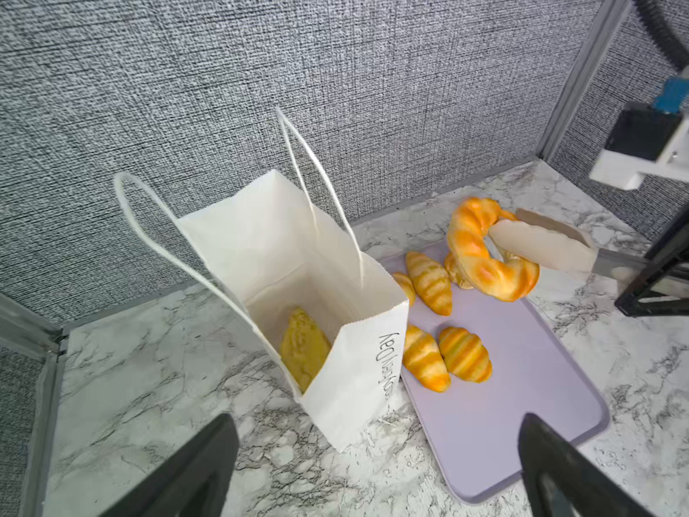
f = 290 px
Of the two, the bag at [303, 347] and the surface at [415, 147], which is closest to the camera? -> Looks like the bag at [303, 347].
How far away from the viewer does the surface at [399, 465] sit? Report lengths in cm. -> Looks like 38.1 cm.
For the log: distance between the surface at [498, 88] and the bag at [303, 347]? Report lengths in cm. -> I get 64.2 cm.
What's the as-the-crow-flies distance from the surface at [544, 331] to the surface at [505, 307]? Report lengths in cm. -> Roughly 7.0 cm.
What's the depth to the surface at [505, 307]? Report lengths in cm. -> It's roughly 49.6 cm from the lens.
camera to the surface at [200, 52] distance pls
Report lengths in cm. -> 39.7 cm.
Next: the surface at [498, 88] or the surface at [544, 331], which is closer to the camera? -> That would be the surface at [544, 331].
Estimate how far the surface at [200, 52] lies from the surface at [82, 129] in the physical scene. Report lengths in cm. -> ~17.6 cm
